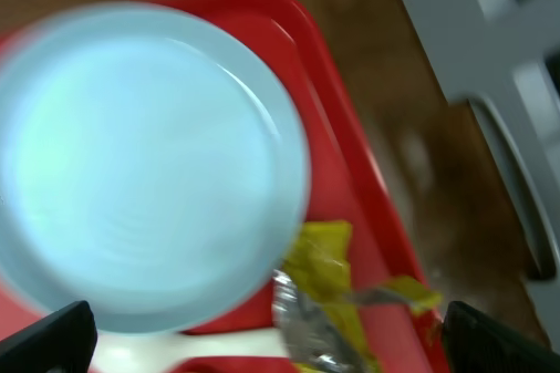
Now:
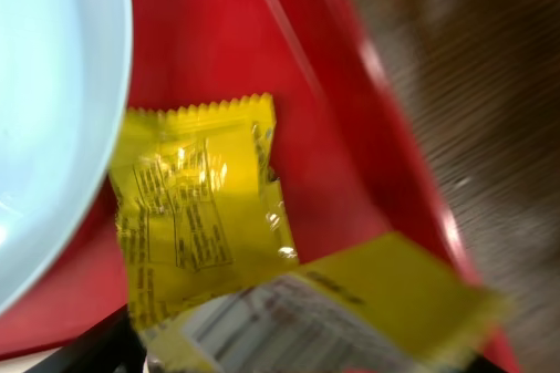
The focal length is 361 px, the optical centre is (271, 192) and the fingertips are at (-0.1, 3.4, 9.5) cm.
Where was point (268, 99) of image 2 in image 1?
[346, 223]
